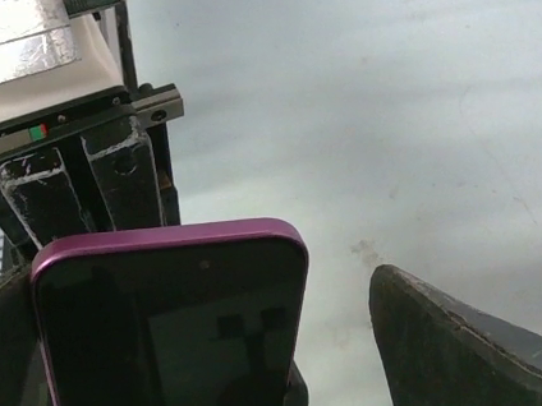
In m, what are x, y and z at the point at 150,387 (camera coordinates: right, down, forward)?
(-0.034, 0.051, 0.149)

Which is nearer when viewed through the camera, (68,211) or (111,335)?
(111,335)

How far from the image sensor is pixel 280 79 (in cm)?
57.2

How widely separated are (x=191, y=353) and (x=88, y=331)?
0.093 ft

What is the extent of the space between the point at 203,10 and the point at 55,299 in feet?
1.844

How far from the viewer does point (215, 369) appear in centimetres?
15.2

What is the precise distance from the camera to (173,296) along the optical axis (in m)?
0.138

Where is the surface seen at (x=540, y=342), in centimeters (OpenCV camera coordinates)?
(4.4, 2.3, 9.6)

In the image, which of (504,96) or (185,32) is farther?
(185,32)

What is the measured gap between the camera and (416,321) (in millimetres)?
119

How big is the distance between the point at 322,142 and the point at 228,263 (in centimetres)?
39.8

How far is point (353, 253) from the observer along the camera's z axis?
0.458 meters

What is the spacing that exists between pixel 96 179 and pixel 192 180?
0.312 m

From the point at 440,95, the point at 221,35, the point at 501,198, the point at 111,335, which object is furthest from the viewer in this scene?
the point at 221,35

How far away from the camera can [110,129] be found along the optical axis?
0.177 meters

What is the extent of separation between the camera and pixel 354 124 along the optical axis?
54.0 cm

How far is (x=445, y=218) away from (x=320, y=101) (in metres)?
0.168

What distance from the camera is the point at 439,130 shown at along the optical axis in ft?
1.773

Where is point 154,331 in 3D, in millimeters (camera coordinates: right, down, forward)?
(-31, 34, 141)

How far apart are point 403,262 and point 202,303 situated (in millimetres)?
338

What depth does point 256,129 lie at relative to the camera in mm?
530

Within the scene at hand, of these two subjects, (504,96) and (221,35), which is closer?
(504,96)

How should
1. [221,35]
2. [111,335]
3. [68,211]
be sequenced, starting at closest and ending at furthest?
[111,335] < [68,211] < [221,35]
